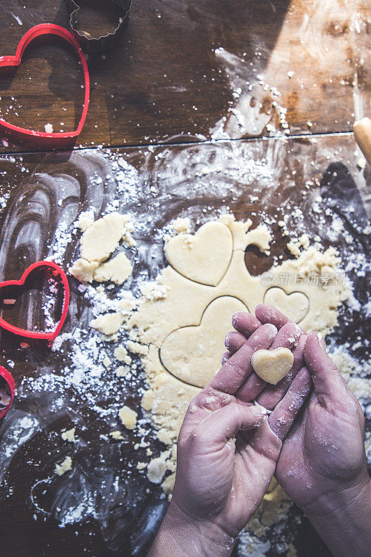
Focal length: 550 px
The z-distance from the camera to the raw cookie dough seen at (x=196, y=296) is 54.9 cm.
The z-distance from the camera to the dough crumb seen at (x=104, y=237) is 54.5 cm.
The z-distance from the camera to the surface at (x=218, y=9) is 56.8 cm.
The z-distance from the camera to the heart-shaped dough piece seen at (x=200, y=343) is 54.6 cm.
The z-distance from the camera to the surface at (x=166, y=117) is 56.1 cm.
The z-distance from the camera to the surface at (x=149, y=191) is 55.7 cm.
